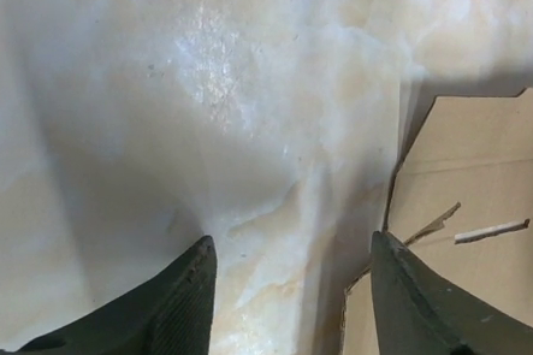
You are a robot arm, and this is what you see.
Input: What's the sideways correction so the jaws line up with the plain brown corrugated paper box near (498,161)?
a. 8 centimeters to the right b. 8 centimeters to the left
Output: a. 8 centimeters to the right
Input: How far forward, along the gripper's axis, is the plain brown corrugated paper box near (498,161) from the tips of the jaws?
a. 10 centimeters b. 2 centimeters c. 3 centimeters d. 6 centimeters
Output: d. 6 centimeters
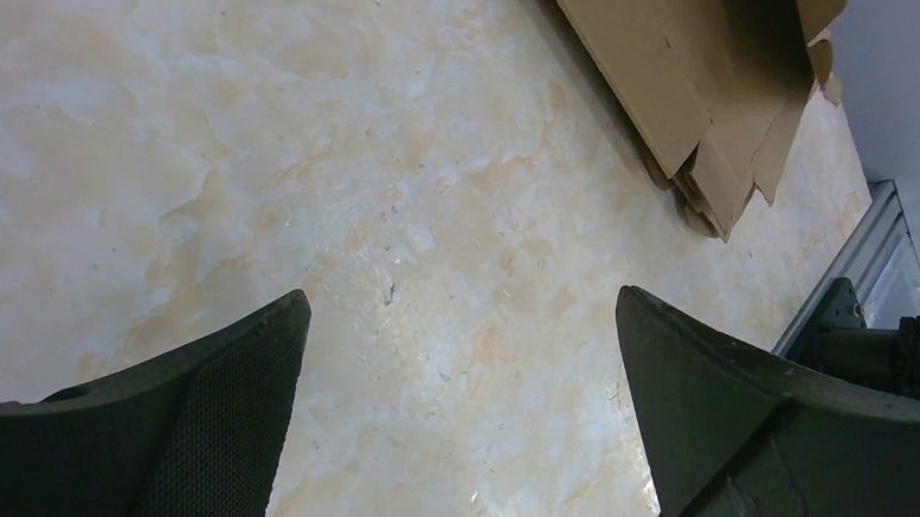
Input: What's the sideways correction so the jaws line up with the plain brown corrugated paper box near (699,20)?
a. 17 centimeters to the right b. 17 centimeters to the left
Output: a. 17 centimeters to the right
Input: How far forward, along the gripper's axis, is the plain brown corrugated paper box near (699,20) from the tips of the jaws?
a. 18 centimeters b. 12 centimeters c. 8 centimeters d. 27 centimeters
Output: d. 27 centimeters
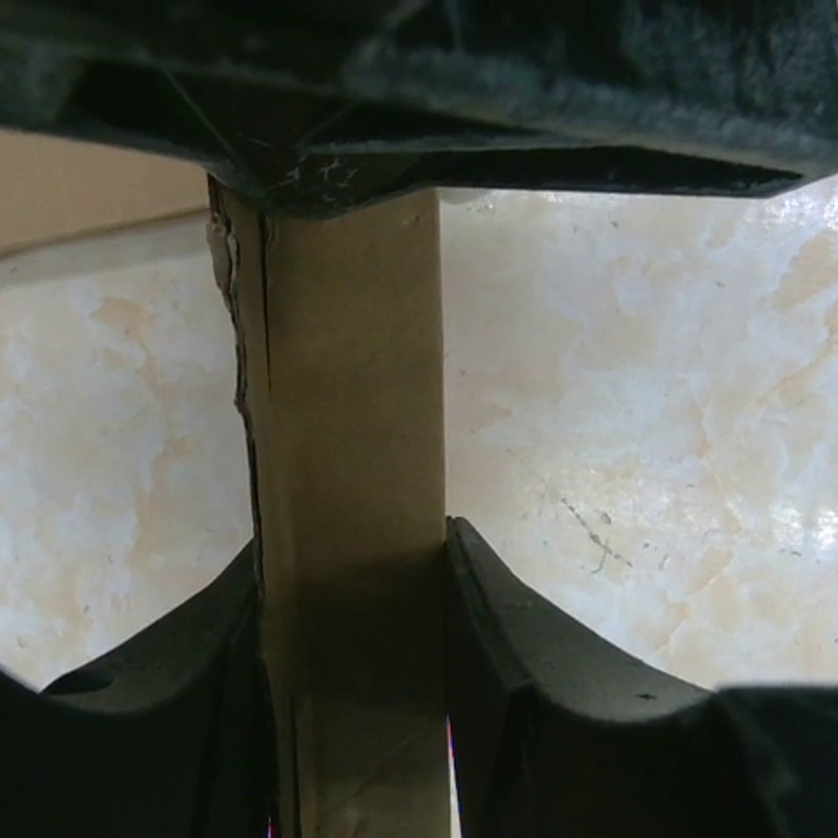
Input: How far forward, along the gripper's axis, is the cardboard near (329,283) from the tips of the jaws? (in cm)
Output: 1 centimeter
